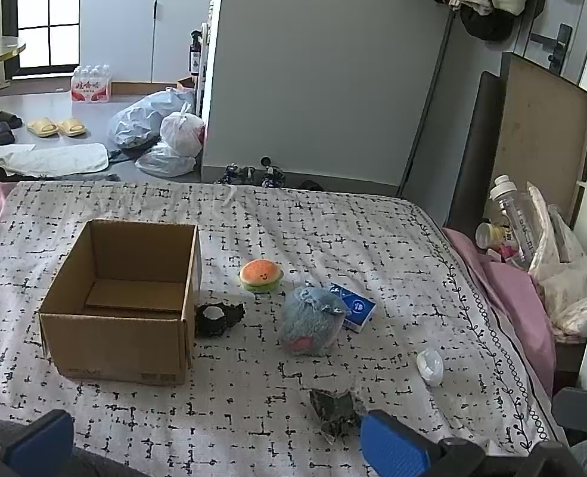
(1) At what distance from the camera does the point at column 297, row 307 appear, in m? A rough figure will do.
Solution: 0.51 m
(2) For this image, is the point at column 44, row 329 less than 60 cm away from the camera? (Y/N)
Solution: Y
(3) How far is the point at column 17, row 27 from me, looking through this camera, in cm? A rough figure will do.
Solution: 254 cm
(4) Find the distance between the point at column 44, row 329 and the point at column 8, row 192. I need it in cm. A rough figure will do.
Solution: 48 cm
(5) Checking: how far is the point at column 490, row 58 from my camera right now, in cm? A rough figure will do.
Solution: 138 cm
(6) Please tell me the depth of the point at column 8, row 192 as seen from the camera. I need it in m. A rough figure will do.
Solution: 0.71 m
